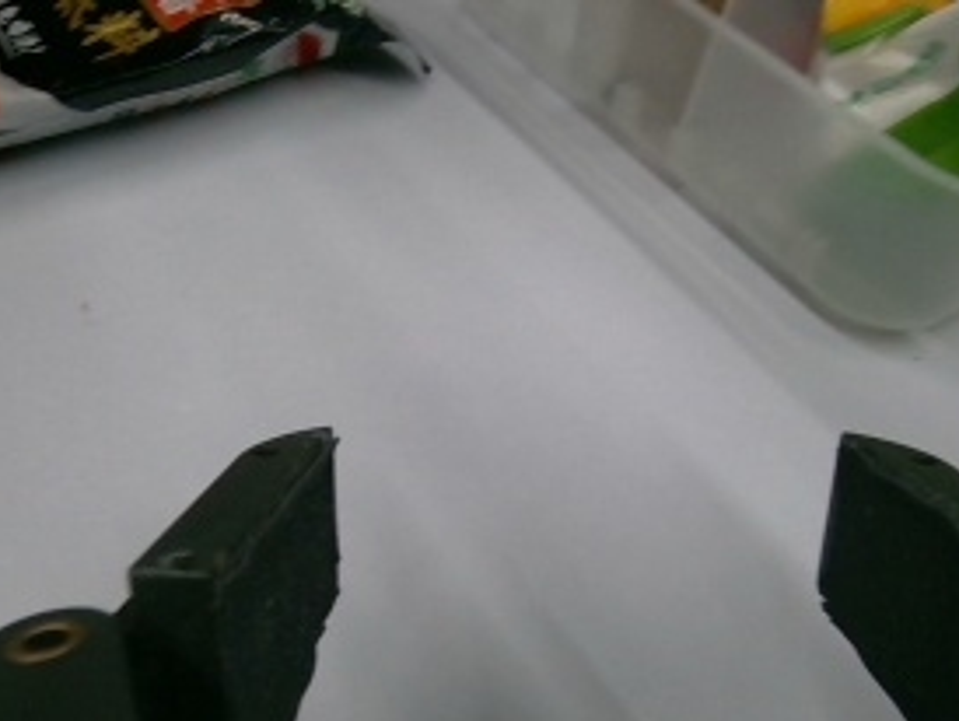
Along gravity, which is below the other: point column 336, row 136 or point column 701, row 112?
Point column 336, row 136.
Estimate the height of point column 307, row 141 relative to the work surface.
Roughly 0.0 in.
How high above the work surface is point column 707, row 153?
Roughly 0.8 in.
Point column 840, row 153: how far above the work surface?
Roughly 1.7 in.
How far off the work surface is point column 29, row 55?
Roughly 1.0 in.
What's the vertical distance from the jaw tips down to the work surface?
Roughly 1.7 in.
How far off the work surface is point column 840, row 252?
Roughly 0.8 in.
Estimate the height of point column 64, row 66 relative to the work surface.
Roughly 0.9 in.
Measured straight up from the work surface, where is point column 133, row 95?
Roughly 0.6 in.
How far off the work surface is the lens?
Roughly 5.3 in.
